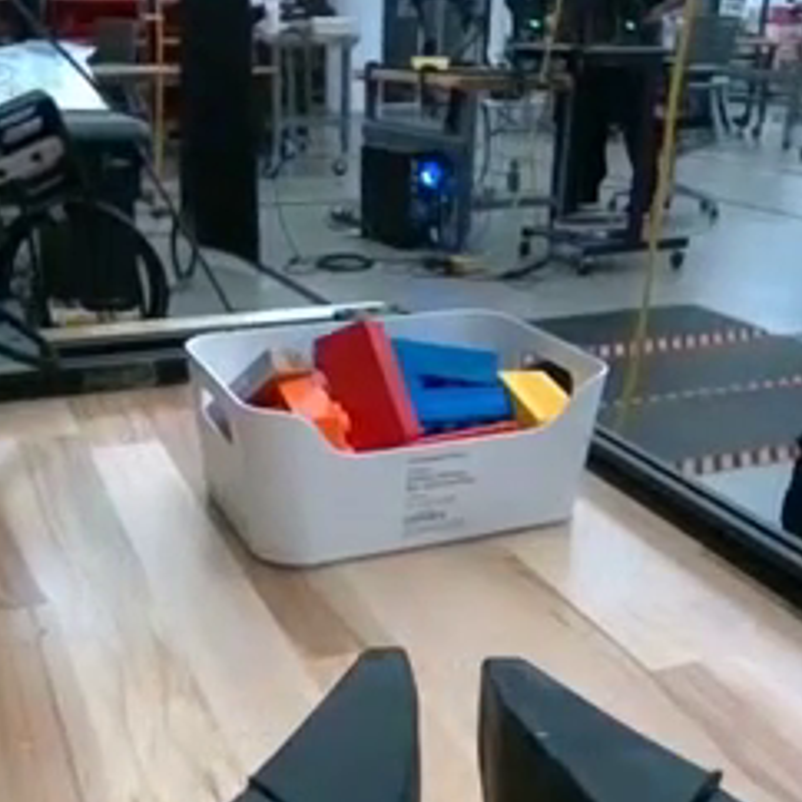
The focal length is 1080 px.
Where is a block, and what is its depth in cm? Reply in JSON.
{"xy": [356, 359], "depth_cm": 53.2}
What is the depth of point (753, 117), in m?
5.084
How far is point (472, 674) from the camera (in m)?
0.434
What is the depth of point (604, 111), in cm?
486.1
